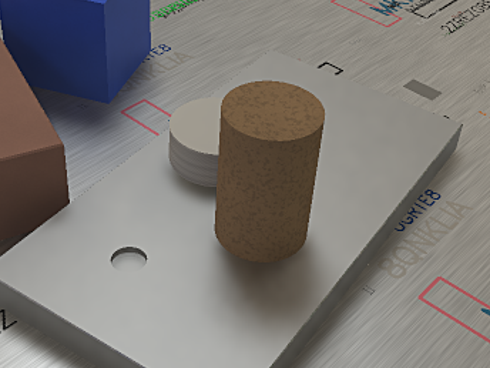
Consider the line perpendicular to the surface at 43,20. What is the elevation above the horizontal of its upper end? 0 degrees
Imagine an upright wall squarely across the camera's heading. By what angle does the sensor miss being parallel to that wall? 40 degrees
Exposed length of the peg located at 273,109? 6.2 cm
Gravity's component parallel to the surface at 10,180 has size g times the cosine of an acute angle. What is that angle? 0 degrees
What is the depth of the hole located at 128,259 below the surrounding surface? 0.3 cm
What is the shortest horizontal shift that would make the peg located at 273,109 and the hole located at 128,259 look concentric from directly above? 5.7 cm
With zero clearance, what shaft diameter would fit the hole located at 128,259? 1.4 cm
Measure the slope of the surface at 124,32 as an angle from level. 90 degrees
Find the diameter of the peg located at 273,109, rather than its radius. 3.9 cm
